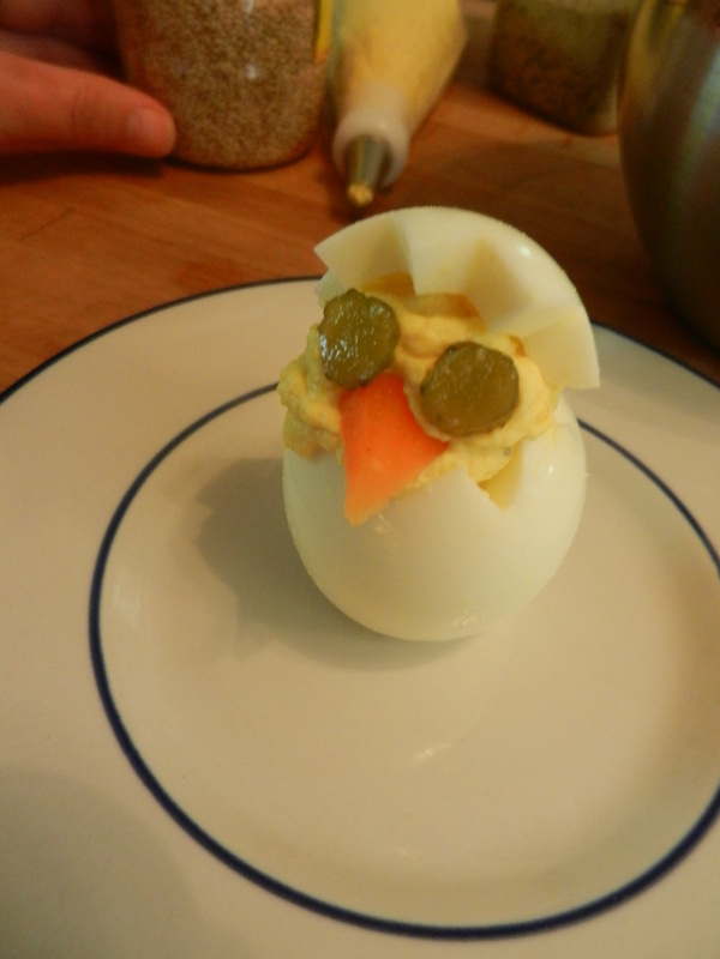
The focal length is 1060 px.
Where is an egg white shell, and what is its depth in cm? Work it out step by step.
Location: (442, 538)
Endpoints: (305, 565), (581, 510)
Apparent size = sqrt((581 - 305)^2 + (565 - 510)^2) = 281 px
Actual size: about 4.2 cm
Distance = focal length * actual size / apparent size = 1060 * 4.2 / 281 = 15.8 cm
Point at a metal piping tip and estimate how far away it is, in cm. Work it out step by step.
Location: (365, 169)
Endpoints: (358, 206), (371, 137)
Apparent size = sqrt((371 - 358)^2 + (206 - 137)^2) = 70 px
Actual size: about 1.8 cm
Distance = focal length * actual size / apparent size = 1060 * 1.8 / 70 = 27.3 cm
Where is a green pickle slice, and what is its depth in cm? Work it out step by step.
Location: (357, 338)
Endpoints: (348, 388), (364, 294)
Apparent size = sqrt((364 - 348)^2 + (388 - 294)^2) = 95 px
Actual size: about 1.4 cm
Distance = focal length * actual size / apparent size = 1060 * 1.4 / 95 = 15.6 cm
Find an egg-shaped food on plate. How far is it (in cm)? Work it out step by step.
Location: (437, 423)
Endpoints: (423, 639), (451, 211)
Apparent size = sqrt((451 - 423)^2 + (639 - 211)^2) = 429 px
Actual size: about 6.3 cm
Distance = focal length * actual size / apparent size = 1060 * 6.3 / 429 = 15.6 cm
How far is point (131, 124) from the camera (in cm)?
26.3
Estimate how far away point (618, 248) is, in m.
0.273
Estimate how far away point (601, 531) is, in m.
0.194
